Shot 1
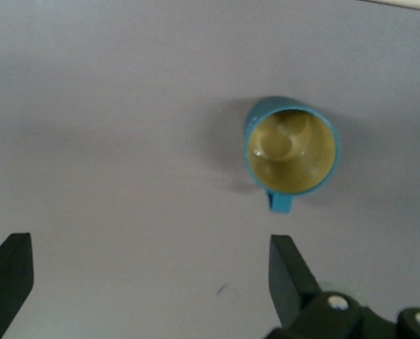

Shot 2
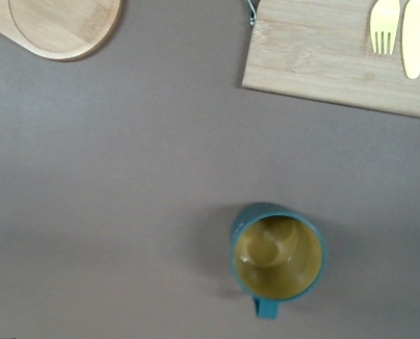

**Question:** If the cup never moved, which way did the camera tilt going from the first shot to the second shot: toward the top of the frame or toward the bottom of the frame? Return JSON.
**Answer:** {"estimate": "toward the top of the frame"}

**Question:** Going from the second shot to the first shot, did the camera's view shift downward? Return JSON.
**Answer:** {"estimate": "yes"}

